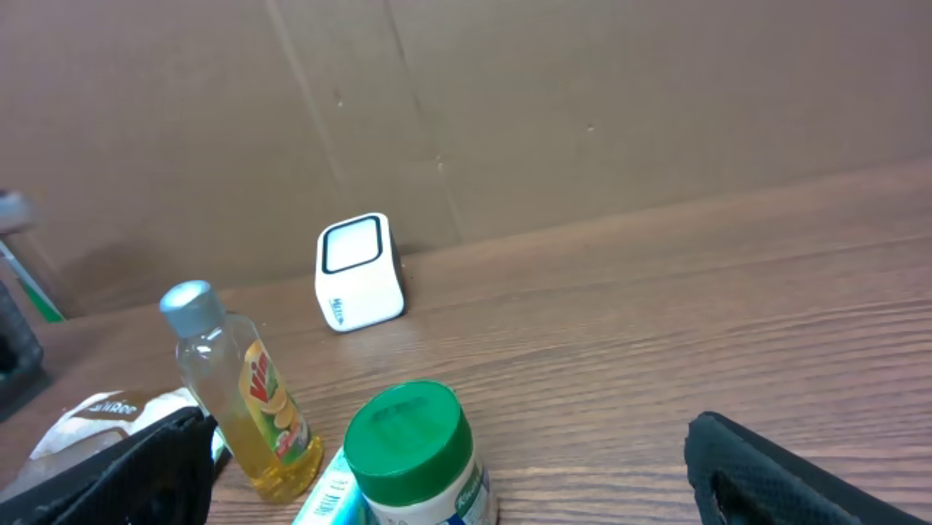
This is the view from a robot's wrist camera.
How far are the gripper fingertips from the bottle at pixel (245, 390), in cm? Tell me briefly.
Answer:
Around 25.8 cm, I'd say.
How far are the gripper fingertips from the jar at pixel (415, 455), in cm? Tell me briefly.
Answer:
Around 15.0 cm, I'd say.
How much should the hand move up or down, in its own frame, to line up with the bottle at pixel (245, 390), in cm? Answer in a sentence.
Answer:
Move the gripper 13.2 cm down.
